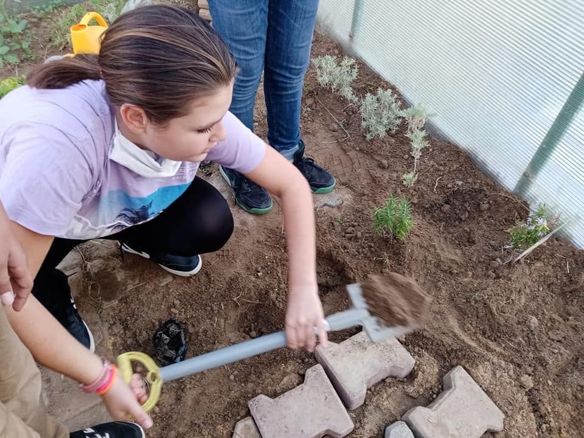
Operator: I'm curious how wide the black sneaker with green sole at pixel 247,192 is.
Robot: The estimated width of the black sneaker with green sole at pixel 247,192 is 9 cm.
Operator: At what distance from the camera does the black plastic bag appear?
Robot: The range from the camera to the black plastic bag is 162 cm.
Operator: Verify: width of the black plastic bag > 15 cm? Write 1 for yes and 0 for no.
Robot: 0
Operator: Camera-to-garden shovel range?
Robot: The z-distance from the camera to the garden shovel is 131 cm.
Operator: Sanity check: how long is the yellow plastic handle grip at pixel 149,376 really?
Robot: The object referred to as the yellow plastic handle grip at pixel 149,376 is roughly 11 cm long.
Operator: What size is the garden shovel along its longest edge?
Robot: The estimate for the length of the garden shovel is 61 cm.
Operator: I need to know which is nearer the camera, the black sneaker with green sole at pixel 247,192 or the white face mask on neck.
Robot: For the black sneaker with green sole at pixel 247,192 versus the white face mask on neck, closer to the camera is the white face mask on neck.
